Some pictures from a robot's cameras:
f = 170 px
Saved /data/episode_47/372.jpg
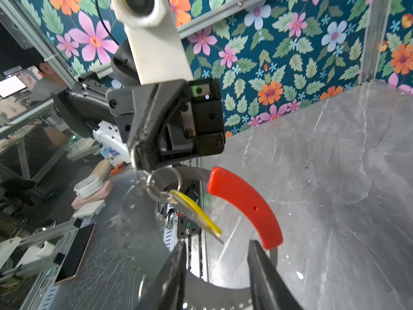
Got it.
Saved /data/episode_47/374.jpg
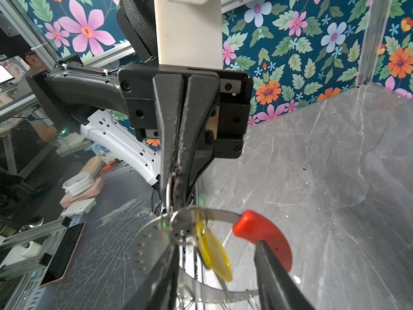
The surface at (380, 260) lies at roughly 29.8 cm from the camera.
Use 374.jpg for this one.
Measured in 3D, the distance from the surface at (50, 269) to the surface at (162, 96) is 71.2 cm.
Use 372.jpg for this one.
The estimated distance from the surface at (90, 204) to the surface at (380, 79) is 120.9 cm.
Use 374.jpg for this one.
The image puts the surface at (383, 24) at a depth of 53.1 cm.
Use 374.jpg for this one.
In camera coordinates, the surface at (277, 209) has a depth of 43.1 cm.
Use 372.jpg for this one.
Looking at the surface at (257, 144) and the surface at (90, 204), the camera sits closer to the surface at (257, 144).
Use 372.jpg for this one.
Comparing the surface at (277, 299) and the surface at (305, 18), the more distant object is the surface at (305, 18).
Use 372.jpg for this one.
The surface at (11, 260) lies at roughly 71.4 cm from the camera.
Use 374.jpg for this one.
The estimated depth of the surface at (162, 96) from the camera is 10.7 cm.
